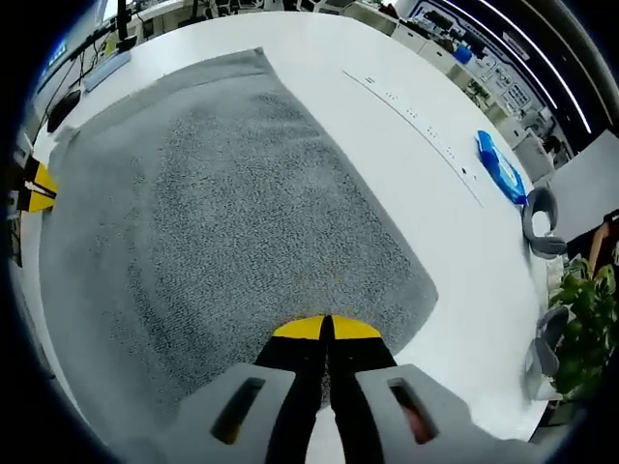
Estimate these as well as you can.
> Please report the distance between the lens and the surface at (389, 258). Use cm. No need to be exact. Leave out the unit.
14
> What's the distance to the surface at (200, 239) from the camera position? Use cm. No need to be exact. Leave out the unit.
11
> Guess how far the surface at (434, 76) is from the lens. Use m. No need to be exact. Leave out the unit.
0.43
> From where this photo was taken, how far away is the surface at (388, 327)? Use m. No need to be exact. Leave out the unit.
0.12
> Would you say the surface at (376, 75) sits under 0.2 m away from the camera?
no
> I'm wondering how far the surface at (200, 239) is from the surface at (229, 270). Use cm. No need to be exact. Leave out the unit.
3
